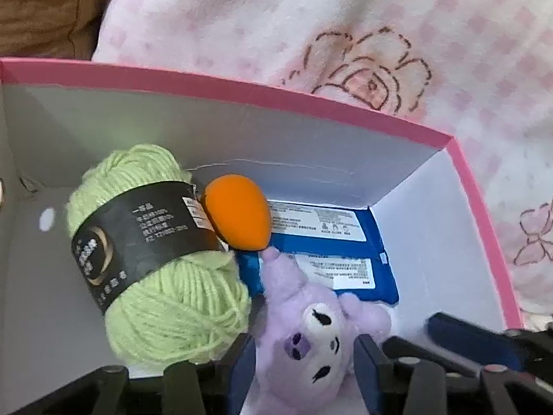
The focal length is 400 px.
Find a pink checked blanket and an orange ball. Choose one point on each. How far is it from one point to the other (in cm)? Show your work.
Pink checked blanket: pixel (457, 56), depth ≈ 23.7 cm
Orange ball: pixel (239, 213), depth ≈ 21.7 cm
Difference across the image ≈ 18.2 cm
Depth difference = 23.7 - 21.7 = 2.0 cm
Distance = √(difference across the image² + depth difference²) = √(18.2² + 2.0²) = 18.3 cm
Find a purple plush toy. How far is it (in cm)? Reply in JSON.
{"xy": [303, 348], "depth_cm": 21.5}
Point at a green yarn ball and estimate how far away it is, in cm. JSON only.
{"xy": [170, 295], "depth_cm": 16.2}
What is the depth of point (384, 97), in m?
0.252
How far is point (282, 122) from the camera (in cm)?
21.3
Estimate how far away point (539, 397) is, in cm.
7.1
